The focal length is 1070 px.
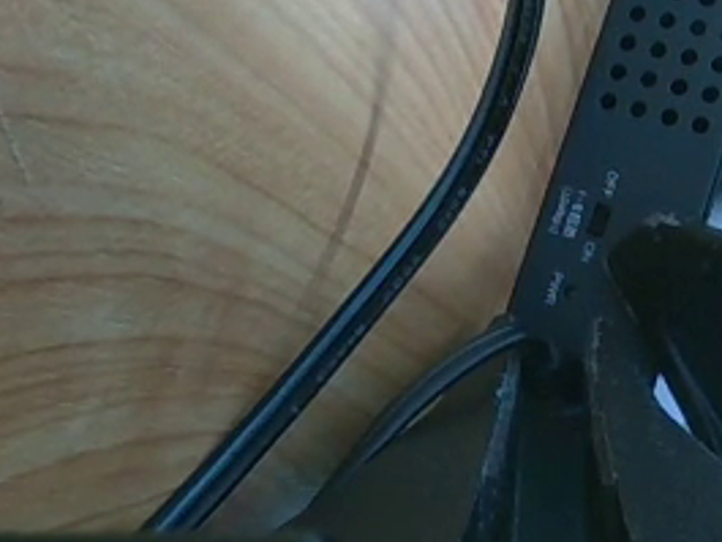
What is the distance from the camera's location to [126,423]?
88mm

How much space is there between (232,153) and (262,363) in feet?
0.076

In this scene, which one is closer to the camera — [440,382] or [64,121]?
[64,121]

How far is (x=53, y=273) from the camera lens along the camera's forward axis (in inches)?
2.98

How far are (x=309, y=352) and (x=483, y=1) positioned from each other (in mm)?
46

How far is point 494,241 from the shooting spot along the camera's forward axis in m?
0.148

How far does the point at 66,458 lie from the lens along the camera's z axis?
0.083 m

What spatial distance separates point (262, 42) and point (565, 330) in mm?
82

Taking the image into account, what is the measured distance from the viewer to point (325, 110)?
9.9 centimetres

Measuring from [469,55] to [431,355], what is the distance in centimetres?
4.0

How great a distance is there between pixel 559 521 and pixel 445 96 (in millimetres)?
68

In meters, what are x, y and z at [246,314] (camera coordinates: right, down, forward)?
(-0.010, 0.004, 0.098)

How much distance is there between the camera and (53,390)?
0.079 meters

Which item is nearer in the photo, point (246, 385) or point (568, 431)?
point (246, 385)

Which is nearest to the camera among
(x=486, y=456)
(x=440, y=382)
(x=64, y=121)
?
(x=64, y=121)

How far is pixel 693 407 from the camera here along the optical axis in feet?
0.476

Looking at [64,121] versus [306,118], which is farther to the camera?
[306,118]

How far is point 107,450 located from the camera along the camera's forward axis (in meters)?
0.087

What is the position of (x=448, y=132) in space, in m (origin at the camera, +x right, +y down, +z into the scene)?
(0.010, -0.016, 0.124)

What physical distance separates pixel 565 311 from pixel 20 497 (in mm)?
94

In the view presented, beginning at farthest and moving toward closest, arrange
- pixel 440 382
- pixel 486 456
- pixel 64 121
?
pixel 440 382
pixel 486 456
pixel 64 121

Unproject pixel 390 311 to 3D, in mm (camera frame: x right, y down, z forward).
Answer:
(4, 5, 125)

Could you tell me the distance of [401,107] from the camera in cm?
11.2
